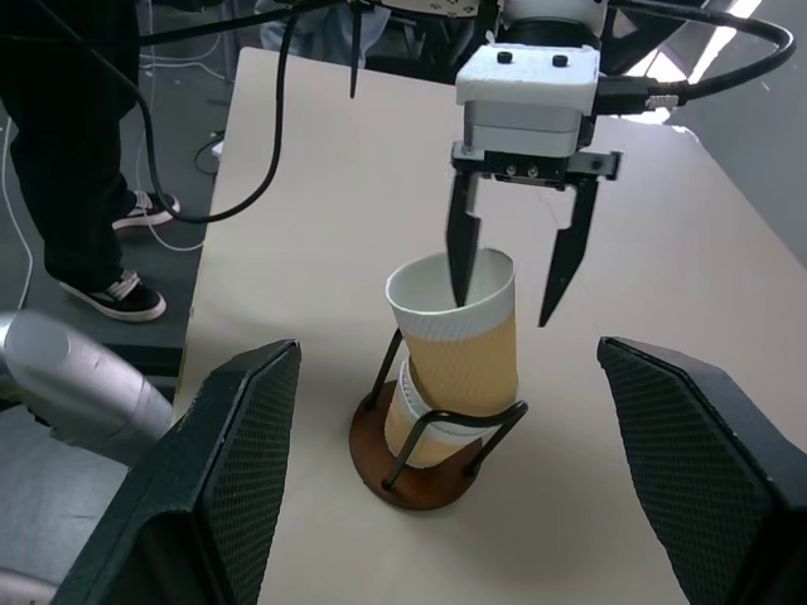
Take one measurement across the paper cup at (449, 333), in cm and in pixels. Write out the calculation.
Physical span ≈ 5.9 cm
Opposite edges: (404, 335), (515, 331)
Span in the image = √((515 - 404)² + (335 - 331)²) = 111 px
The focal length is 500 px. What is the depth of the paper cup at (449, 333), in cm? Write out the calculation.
Depth = focal length · physical span / span in the image = 500 · 5.9 / 111 = 26.6 cm
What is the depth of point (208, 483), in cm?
6.0
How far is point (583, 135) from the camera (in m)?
0.193
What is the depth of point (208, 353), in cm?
38.7
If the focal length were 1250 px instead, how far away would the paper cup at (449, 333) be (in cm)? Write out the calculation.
Depth = focal length · physical span / span in the image = 1250 · 5.9 / 111 = 66.4 cm
